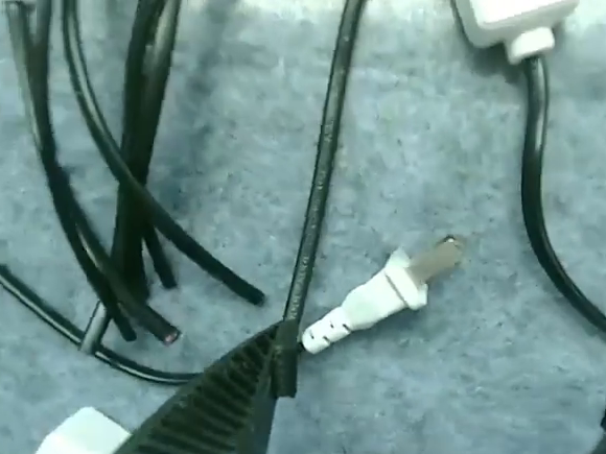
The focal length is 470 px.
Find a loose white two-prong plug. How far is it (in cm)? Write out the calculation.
Location: (378, 297)
Edge pixels: (339, 340), (455, 238)
Apparent size = sqrt((455 - 339)^2 + (340 - 238)^2) = 154 px
Actual size: about 4.6 cm
Distance from the camera = focal length * actual size / apparent size = 470 * 4.6 / 154 = 14.0 cm
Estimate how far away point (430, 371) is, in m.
0.14
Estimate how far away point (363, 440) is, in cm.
14.7
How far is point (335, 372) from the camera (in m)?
0.15
